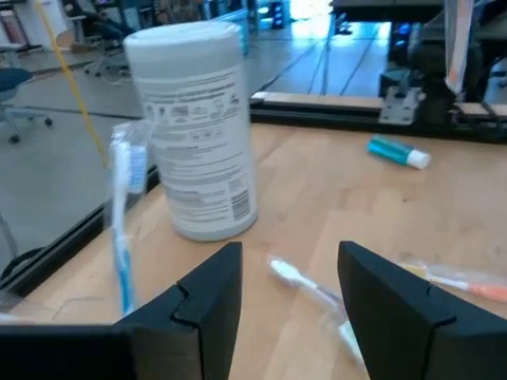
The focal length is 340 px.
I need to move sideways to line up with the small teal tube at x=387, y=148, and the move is 0.18 meters right.
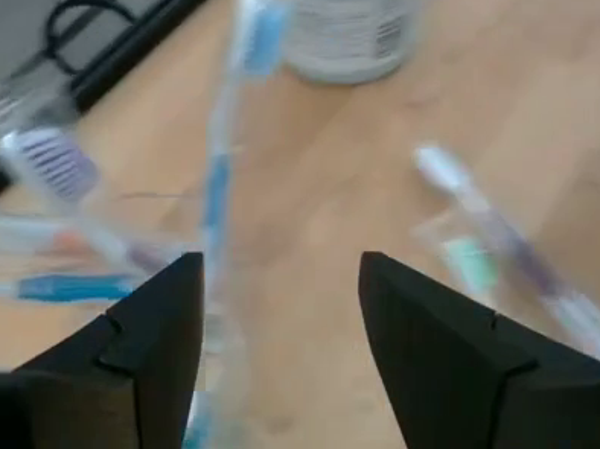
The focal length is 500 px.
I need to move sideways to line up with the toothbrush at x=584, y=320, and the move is 0.16 meters right.
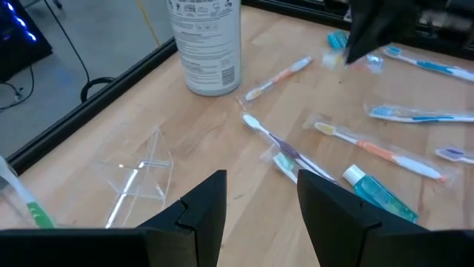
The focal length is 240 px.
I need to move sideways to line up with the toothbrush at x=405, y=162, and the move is 0.22 meters right.
